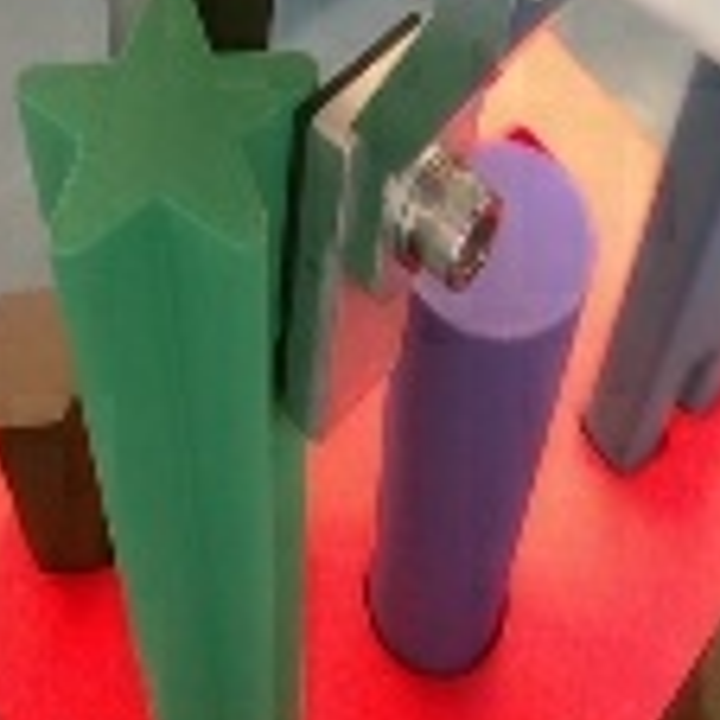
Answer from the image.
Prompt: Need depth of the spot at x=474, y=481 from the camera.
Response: 19.2 cm

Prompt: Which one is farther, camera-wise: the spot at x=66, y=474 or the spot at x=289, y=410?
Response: The spot at x=66, y=474

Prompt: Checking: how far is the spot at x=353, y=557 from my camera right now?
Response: 25.8 cm

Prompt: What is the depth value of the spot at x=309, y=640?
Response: 24.8 cm

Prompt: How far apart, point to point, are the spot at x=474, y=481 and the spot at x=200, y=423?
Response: 8.0 cm

